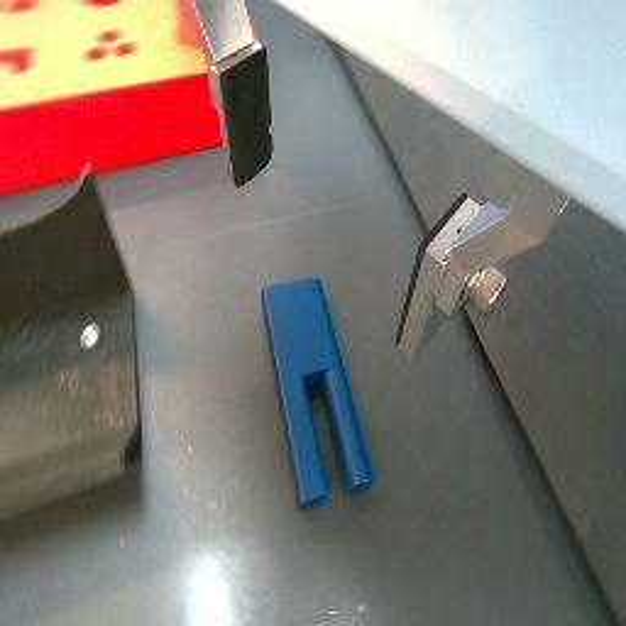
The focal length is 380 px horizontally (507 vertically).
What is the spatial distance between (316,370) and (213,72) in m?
0.124

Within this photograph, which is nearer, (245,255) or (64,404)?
(64,404)

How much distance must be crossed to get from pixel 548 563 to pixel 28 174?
37.4 centimetres

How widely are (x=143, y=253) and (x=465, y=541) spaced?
23.7cm

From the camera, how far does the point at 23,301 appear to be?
217 mm

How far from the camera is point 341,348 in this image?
0.238 meters

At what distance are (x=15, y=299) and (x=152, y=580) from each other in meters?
0.142

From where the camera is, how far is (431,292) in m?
0.104

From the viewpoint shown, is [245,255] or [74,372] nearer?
[74,372]

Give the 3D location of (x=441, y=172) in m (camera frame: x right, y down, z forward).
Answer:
(0.100, -0.077, 0.279)

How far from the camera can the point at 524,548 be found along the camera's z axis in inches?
7.54

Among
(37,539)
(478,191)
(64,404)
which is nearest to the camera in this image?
(37,539)

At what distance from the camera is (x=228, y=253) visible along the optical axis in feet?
0.874

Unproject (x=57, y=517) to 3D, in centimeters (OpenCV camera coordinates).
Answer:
(-12.1, 7.5, 18.5)

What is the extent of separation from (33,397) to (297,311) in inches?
5.83

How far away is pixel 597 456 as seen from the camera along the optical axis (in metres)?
0.187

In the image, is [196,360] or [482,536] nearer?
[482,536]

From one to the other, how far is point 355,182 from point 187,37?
0.158 m

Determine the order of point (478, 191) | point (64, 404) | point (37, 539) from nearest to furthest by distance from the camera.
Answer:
point (37, 539)
point (64, 404)
point (478, 191)

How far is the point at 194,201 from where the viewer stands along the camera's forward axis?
0.941 feet

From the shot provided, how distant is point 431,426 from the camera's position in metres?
0.218

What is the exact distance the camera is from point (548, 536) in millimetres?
195

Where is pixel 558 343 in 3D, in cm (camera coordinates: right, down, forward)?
(13.9, 1.3, 20.7)
